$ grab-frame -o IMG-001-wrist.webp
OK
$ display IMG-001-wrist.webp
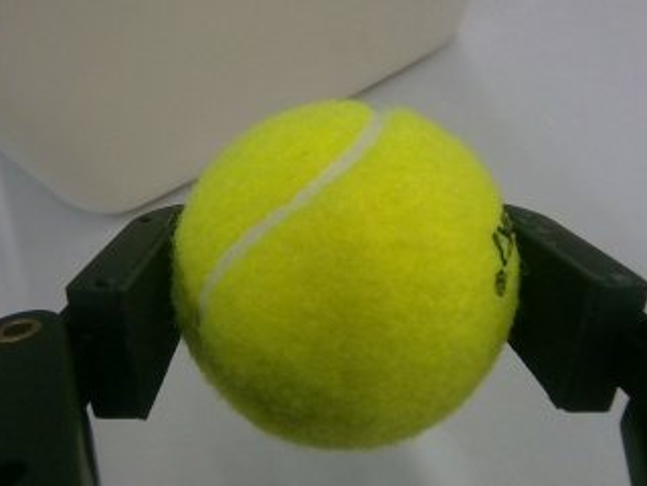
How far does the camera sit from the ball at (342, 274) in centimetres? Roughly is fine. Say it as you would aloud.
seven centimetres
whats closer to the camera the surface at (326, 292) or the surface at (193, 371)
the surface at (326, 292)
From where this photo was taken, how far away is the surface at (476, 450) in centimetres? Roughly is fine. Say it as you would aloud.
seventeen centimetres
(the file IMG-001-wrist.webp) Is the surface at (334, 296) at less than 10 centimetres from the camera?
yep
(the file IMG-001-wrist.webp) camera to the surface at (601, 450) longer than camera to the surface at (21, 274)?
nope
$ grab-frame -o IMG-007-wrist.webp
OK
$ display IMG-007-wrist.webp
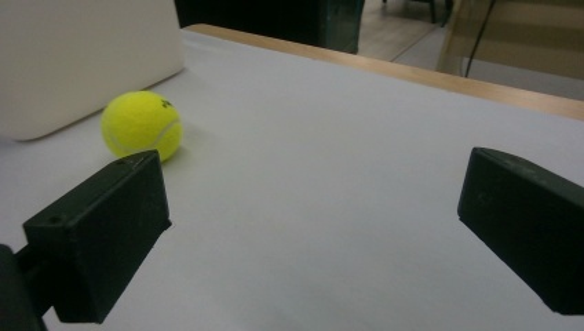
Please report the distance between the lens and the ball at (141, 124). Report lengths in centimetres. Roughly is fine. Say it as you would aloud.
twenty-four centimetres
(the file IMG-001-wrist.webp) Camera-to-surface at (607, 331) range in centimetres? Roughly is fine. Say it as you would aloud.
seven centimetres
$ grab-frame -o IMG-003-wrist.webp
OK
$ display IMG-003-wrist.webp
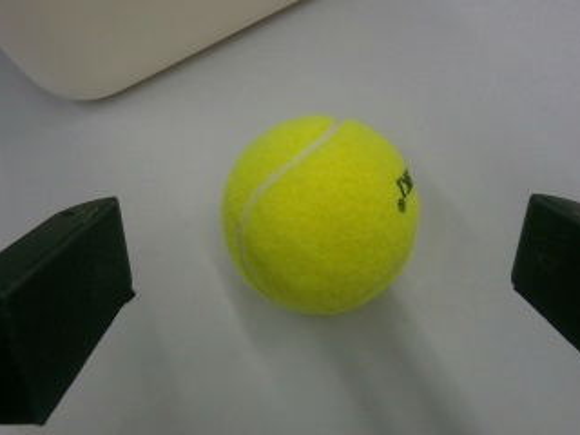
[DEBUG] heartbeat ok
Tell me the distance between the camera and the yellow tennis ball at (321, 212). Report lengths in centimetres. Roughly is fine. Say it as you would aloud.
eleven centimetres
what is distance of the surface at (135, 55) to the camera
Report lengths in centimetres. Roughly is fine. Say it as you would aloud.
nineteen centimetres
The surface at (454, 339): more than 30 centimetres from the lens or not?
nope
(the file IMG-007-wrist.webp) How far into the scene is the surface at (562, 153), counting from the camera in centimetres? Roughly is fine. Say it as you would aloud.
twenty-seven centimetres
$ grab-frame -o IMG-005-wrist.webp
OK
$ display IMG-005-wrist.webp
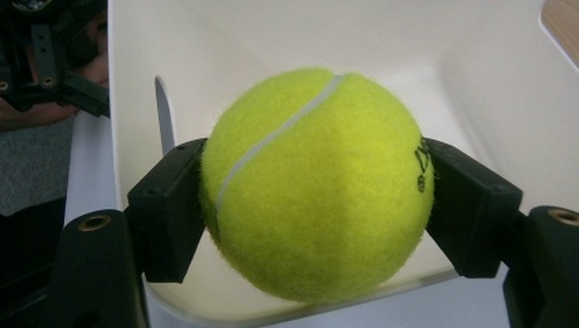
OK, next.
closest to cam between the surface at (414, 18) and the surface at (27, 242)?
the surface at (414, 18)
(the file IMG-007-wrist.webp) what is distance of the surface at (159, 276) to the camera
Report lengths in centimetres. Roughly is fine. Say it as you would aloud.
nineteen centimetres
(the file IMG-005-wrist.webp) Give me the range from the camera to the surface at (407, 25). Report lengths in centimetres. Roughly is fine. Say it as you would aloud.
twenty-five centimetres
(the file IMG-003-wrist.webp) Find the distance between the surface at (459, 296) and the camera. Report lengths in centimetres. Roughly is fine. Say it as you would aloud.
fifteen centimetres
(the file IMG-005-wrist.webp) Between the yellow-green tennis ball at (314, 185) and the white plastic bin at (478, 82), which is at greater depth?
the white plastic bin
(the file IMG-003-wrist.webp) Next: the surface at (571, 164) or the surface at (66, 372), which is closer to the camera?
the surface at (66, 372)
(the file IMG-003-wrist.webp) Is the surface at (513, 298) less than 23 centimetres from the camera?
yep
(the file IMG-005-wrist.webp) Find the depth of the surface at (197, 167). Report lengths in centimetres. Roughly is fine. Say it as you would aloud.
nine centimetres
